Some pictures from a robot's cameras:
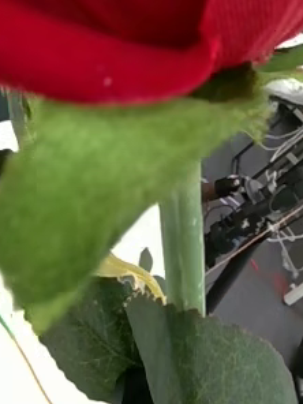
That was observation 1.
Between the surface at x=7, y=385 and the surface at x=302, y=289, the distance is 2.51 metres.
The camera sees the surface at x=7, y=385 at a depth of 0.52 metres.
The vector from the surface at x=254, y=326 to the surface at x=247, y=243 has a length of 1.52 metres.
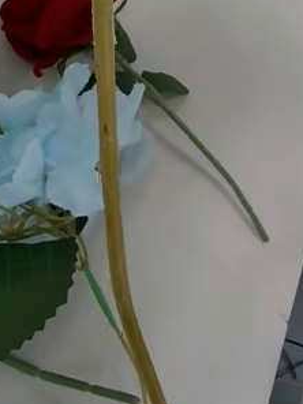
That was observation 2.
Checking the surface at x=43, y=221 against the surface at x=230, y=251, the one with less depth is the surface at x=43, y=221.
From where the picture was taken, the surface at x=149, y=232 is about 0.43 metres away.
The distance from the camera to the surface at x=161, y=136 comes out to 0.45 metres.
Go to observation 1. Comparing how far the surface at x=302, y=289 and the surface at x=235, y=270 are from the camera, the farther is the surface at x=302, y=289.
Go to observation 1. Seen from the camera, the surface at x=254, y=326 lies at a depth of 2.47 metres.
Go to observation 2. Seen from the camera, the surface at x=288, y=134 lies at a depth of 0.56 metres.
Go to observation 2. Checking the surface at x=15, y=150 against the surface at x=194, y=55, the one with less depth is the surface at x=15, y=150.
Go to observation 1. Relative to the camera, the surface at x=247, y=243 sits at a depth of 1.05 metres.
